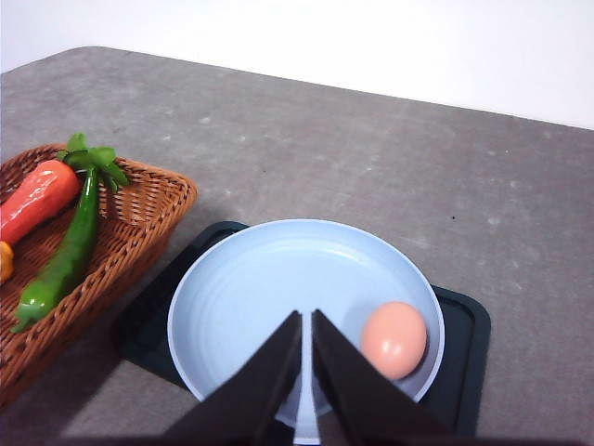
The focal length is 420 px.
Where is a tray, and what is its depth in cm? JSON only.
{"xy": [459, 373], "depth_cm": 30.3}
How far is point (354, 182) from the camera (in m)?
0.499
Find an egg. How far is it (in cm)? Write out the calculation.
Position in the image: (394, 339)
Edge pixels: (368, 319), (423, 358)
Size in pixels = sqrt((423 - 368)^2 + (358 - 319)^2) = 67 px
Real size ≈ 4.4 cm
Distance from the camera = focal length * real size / size in pixels = 420 * 4.4 / 67 = 27.6 cm
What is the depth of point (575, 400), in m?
0.291
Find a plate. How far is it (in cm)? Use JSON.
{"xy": [270, 297], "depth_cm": 35.0}
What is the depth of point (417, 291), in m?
0.334
